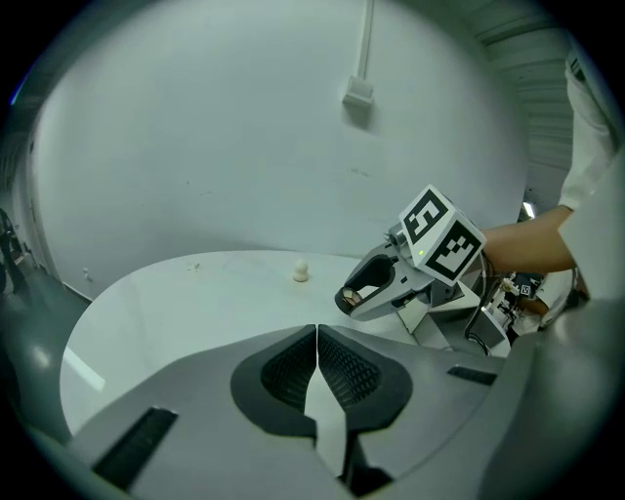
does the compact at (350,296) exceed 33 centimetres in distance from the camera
no
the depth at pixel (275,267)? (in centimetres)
roughly 41.8 centimetres
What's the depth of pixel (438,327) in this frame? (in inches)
roughly 8.5 inches
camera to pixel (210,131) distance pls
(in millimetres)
roughly 327 millimetres
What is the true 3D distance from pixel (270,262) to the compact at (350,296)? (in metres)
roughly 0.285 metres
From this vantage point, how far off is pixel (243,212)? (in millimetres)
roughly 457 millimetres
